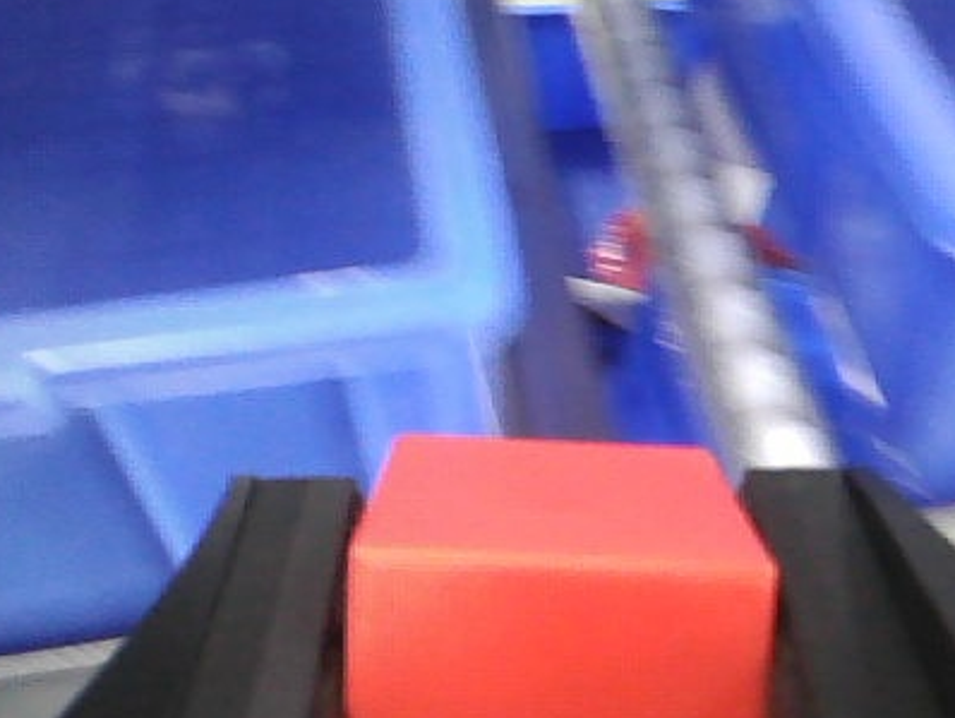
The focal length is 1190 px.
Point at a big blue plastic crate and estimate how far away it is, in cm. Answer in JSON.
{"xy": [142, 214], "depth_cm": 57.6}
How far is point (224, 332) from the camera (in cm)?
30.6
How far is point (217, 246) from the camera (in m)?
0.559
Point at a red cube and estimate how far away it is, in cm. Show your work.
Pixel: (562, 603)
Endpoints: (349, 641), (771, 641)
Size in pixels = 771 - 349 = 422 px
Actual size ~ 3.3 cm
Depth = focal length * actual size / size in pixels = 1190 * 3.3 / 422 = 9.3 cm
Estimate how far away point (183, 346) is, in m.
0.303
